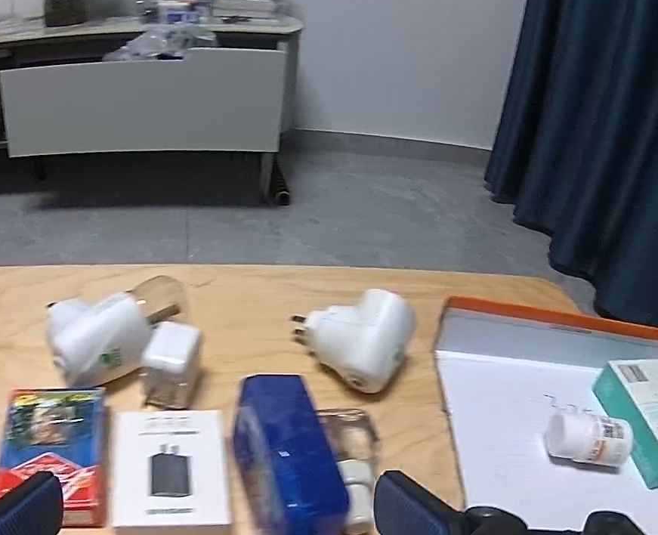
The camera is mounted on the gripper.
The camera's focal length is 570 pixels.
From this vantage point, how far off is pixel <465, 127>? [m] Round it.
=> About 1.7 m.
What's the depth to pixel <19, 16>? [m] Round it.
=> About 1.2 m.
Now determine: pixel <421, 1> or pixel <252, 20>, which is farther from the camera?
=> Pixel <421, 1>.
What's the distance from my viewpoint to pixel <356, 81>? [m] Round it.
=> About 1.6 m.
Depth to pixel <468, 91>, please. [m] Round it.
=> About 1.6 m.
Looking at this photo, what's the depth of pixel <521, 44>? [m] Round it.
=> About 1.4 m.
